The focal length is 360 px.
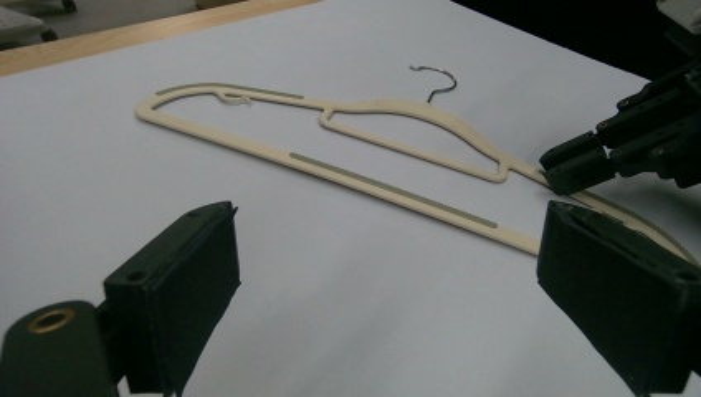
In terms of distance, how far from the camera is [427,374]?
0.169 m

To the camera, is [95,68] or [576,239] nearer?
[576,239]

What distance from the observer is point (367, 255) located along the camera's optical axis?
0.211 metres

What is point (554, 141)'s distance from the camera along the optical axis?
1.019ft

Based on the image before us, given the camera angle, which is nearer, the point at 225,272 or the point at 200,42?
the point at 225,272

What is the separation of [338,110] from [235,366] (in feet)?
0.698

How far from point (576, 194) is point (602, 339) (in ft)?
0.742

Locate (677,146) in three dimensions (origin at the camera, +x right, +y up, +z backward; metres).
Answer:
(0.188, 0.030, -0.205)

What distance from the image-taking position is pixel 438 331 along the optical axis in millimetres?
184

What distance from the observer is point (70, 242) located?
197 millimetres

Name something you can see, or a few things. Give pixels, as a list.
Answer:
- hanger (389, 187)

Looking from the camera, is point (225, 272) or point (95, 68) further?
point (95, 68)

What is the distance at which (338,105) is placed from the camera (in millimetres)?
310

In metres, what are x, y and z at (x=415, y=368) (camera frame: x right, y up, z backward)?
(0.031, -0.081, -0.170)

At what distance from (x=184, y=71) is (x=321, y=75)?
0.413ft

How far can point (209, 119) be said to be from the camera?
0.283 m

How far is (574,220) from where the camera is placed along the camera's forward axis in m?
0.082

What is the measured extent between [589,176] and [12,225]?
361 millimetres
